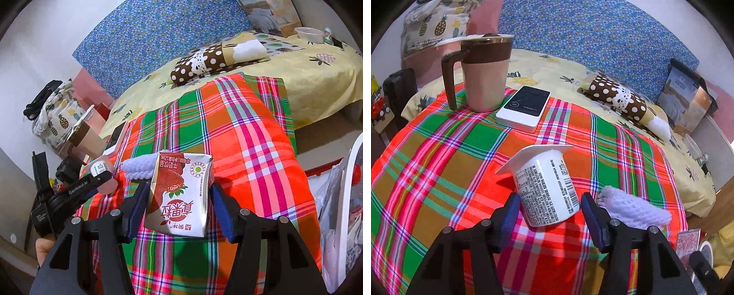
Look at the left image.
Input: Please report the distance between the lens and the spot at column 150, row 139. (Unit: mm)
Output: about 300 mm
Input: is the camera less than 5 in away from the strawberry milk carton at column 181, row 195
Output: yep
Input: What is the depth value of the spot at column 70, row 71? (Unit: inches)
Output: about 40.7 in
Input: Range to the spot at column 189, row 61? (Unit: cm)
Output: about 57.2 cm
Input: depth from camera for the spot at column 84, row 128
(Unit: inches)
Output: about 14.4 in
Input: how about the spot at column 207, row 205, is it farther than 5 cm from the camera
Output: yep
